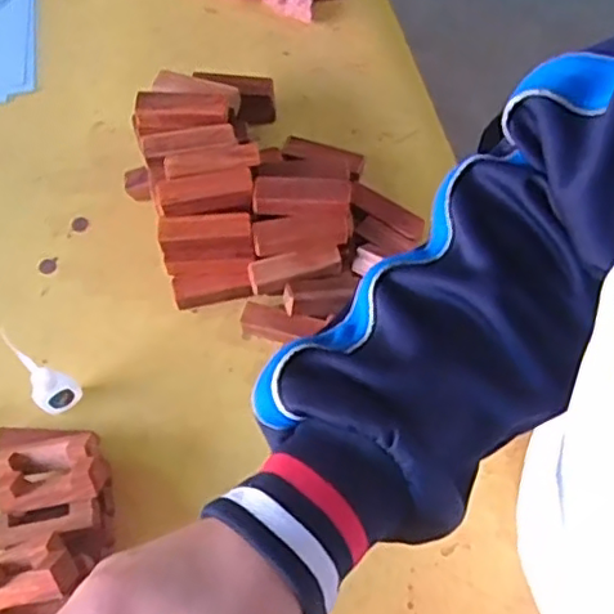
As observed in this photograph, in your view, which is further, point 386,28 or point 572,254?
point 386,28

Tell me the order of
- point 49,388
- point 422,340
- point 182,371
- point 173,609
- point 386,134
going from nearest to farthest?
point 173,609 < point 422,340 < point 49,388 < point 182,371 < point 386,134

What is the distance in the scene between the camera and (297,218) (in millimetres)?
598

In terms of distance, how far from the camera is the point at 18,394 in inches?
23.46

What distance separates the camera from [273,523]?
254 millimetres

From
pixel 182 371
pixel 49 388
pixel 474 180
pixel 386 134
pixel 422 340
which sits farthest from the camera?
pixel 386 134

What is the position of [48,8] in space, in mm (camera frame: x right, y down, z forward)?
(-273, -315, 770)

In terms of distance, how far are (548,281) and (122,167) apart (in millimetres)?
473

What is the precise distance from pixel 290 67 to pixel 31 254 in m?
0.32

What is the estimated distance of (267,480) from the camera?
27.0cm

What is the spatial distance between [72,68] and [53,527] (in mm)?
464

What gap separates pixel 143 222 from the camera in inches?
26.07

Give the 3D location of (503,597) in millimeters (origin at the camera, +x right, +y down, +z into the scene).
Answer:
(144, 213, 532)

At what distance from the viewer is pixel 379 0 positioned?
2.579ft

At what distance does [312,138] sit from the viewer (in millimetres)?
713

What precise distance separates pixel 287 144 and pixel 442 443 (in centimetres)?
45.0

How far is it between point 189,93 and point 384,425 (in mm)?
452

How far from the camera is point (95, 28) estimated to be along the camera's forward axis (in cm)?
75.9

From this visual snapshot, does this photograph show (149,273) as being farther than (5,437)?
Yes

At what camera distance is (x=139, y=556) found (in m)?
0.25

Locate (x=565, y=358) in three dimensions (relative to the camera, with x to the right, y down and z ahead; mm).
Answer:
(112, 22, 316)

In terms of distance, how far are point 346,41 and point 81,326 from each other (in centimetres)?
39.8

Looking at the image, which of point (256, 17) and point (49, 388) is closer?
point (49, 388)
